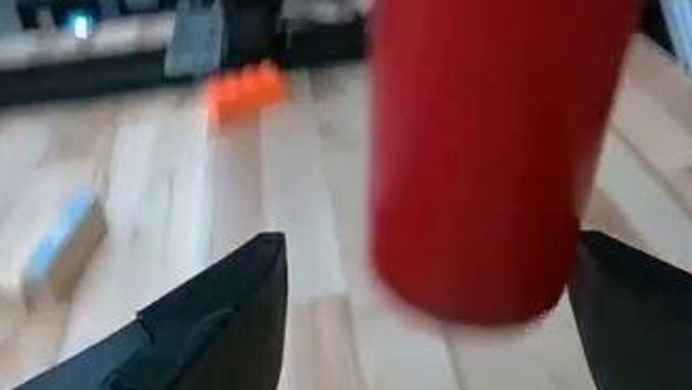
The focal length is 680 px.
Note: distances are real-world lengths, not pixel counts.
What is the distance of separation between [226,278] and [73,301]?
1.140ft

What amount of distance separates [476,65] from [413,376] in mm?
279

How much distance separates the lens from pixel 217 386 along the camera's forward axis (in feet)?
0.244

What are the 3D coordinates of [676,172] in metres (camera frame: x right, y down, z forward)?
(0.224, -0.016, 0.449)

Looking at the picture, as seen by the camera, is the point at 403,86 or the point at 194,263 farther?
the point at 194,263

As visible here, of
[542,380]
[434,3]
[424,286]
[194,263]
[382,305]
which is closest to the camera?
[434,3]

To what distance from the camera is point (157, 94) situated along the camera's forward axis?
0.609 meters

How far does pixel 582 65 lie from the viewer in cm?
7.7

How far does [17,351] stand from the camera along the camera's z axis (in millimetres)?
373

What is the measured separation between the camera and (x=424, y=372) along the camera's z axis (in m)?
0.337

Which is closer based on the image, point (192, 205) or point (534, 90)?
point (534, 90)

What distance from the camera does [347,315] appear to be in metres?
0.372

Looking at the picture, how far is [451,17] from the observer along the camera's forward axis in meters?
0.075

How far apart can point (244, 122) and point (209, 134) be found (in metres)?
0.031

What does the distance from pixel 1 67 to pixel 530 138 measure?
709 millimetres

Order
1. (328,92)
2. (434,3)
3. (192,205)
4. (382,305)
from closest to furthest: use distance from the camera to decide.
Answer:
(434,3) < (382,305) < (192,205) < (328,92)

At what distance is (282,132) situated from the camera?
0.538m

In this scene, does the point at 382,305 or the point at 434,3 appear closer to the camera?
the point at 434,3

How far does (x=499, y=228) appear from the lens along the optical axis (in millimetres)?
90

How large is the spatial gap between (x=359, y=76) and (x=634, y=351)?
0.537m

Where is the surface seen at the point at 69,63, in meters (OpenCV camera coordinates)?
(-0.271, -0.130, 0.663)

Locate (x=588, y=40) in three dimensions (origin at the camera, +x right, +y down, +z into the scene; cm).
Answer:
(2.8, -1.8, 7.5)
